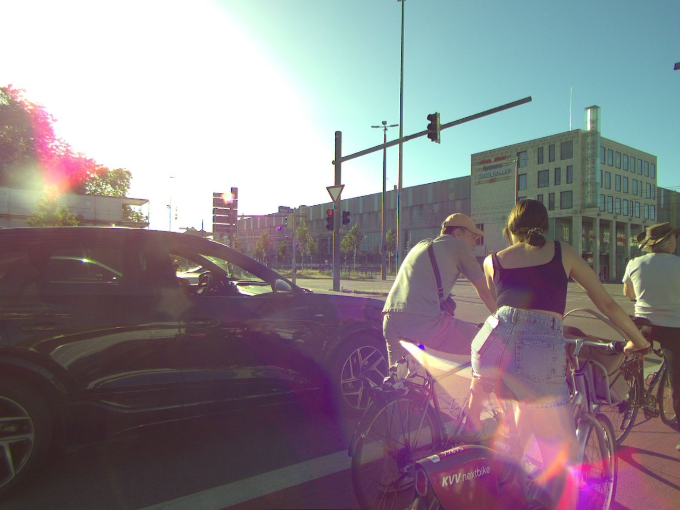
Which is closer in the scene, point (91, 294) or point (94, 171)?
point (91, 294)

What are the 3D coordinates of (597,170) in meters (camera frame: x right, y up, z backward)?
(39.16, 12.41, -66.27)

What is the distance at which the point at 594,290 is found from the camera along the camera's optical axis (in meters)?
1.88

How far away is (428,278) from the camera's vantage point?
2551 mm

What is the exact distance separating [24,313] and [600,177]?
7747cm

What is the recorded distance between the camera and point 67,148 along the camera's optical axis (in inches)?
1926

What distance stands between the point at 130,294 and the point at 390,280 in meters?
1.81

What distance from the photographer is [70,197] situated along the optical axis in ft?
137

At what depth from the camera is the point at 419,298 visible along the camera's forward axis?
8.15ft

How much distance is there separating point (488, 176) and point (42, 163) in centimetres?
6627

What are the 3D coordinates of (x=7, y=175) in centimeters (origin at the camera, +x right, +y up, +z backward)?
(-3673, 842, -4431)

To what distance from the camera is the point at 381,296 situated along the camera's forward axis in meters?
2.70

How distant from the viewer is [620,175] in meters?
70.3

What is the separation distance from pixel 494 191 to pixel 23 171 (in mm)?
67320

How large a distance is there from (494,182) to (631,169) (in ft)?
75.1

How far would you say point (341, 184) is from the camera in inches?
638

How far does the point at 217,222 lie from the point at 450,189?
5640 cm

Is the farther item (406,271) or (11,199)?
(11,199)

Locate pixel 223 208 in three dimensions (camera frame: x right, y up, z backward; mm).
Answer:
(-9246, 3539, -32545)

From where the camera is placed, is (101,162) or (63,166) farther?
(101,162)

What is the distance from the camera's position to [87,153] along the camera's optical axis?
62852 mm

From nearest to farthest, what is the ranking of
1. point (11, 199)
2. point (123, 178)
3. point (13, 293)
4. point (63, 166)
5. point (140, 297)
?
point (13, 293) → point (140, 297) → point (11, 199) → point (63, 166) → point (123, 178)

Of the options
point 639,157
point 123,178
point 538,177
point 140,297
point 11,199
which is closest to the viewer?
point 140,297
